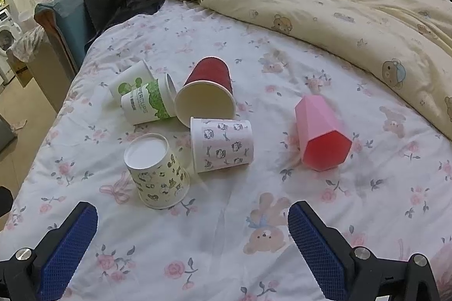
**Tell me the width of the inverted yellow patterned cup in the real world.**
0.058 metres.

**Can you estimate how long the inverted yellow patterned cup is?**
0.093 metres.

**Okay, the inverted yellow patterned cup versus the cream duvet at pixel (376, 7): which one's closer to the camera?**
The inverted yellow patterned cup.

